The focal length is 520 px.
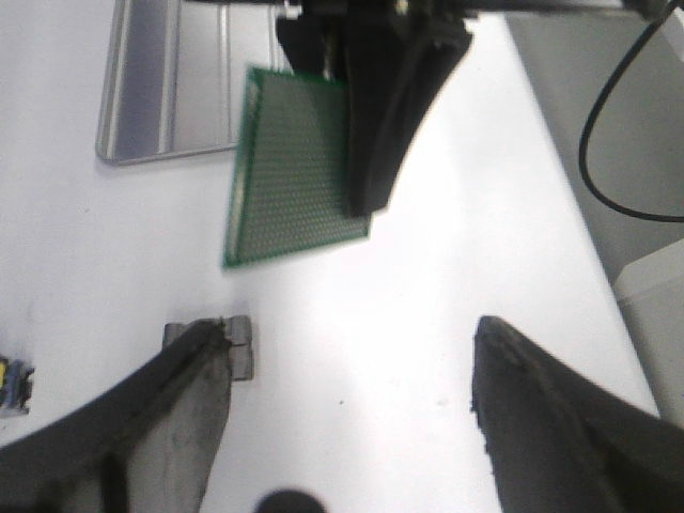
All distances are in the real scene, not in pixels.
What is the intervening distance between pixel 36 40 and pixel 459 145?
0.387m

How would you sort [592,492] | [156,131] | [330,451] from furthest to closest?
[156,131] → [330,451] → [592,492]

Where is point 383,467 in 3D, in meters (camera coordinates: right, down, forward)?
(0.021, 0.125, 0.280)

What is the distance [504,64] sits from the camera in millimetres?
400

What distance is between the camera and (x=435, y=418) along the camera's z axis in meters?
0.288

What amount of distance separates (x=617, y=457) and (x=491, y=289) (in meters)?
0.258

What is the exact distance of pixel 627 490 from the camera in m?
0.065

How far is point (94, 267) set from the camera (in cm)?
35.7

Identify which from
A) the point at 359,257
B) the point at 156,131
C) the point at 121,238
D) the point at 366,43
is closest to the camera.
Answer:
the point at 366,43

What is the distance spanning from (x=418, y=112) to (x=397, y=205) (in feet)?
0.540

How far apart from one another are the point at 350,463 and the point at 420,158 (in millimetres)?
202

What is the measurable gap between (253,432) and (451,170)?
0.209m

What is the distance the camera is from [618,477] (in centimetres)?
6.6

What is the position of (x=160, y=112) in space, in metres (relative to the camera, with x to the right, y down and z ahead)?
(-0.143, -0.094, 0.413)

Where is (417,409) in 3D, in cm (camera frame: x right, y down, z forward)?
(4.1, 9.8, 29.1)

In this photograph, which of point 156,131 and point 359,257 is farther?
point 156,131

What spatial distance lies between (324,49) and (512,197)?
0.213 meters

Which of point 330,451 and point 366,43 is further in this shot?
point 330,451

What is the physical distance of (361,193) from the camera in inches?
7.56

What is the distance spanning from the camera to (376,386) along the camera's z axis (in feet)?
0.982

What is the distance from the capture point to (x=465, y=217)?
343 millimetres

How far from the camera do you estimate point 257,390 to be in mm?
306

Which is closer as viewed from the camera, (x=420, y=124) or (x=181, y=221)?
(x=420, y=124)
